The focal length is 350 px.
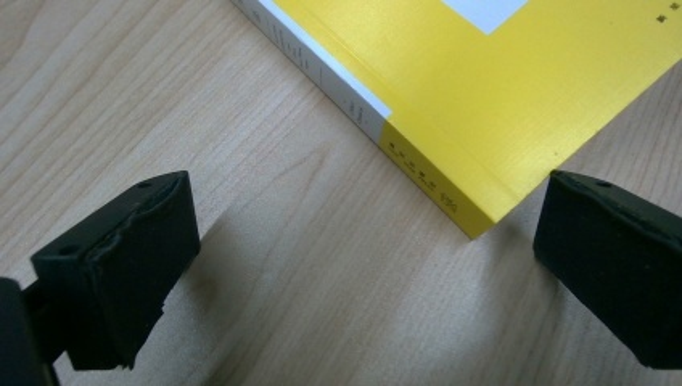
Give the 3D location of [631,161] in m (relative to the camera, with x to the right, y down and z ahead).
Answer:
(0.089, -0.010, 0.106)

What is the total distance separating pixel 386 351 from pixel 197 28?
0.13 metres

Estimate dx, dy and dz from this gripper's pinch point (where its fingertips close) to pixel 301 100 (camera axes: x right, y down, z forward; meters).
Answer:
(-0.023, -0.033, 0.004)

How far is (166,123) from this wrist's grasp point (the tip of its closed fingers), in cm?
7.1

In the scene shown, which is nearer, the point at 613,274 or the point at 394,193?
the point at 613,274

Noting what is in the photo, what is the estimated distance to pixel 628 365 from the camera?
0.281ft

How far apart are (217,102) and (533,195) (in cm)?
10.3

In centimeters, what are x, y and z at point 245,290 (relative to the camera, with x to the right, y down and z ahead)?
(-2.6, 2.6, 9.3)

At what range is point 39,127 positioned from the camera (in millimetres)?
112

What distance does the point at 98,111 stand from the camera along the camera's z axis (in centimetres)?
11.4

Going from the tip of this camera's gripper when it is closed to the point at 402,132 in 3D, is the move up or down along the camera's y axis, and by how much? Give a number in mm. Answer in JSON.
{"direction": "up", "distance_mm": 18}

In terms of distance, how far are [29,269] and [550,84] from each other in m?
0.14

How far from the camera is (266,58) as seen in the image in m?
0.12

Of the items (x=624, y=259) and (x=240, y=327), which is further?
(x=240, y=327)

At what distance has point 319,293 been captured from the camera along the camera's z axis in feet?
0.31

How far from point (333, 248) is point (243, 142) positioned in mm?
44

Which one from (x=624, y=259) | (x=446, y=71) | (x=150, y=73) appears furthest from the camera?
(x=150, y=73)

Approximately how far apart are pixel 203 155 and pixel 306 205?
3.7 centimetres

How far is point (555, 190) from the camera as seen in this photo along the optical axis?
0.253 feet

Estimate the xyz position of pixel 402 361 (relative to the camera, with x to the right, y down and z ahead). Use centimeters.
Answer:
(1.5, 4.2, 8.7)

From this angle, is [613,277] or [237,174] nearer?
[613,277]

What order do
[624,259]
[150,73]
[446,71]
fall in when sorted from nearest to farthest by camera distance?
[624,259]
[446,71]
[150,73]

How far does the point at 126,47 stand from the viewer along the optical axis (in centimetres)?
12.5

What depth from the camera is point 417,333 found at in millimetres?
89

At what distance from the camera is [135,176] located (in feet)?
0.35

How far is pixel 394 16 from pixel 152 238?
0.09m

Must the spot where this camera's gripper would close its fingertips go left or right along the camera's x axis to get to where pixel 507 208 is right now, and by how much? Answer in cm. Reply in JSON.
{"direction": "right", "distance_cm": 2.8}
